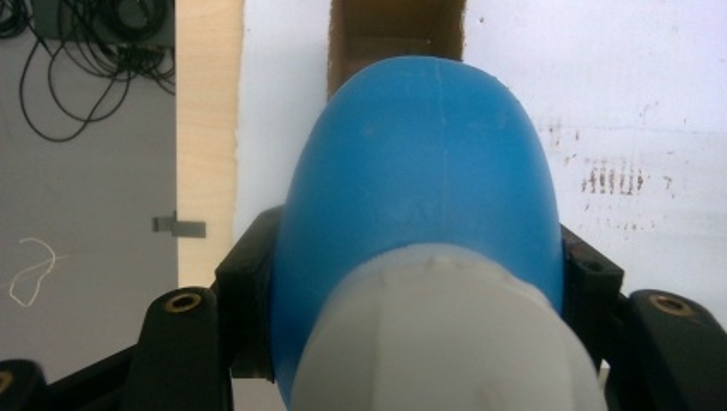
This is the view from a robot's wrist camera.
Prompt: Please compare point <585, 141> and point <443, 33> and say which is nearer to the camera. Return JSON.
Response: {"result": "point <443, 33>"}

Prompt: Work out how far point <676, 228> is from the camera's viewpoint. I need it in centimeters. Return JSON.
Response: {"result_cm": 45.2}

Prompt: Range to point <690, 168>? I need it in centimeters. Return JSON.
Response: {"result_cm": 44.2}

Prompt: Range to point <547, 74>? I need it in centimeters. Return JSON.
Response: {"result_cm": 43.3}

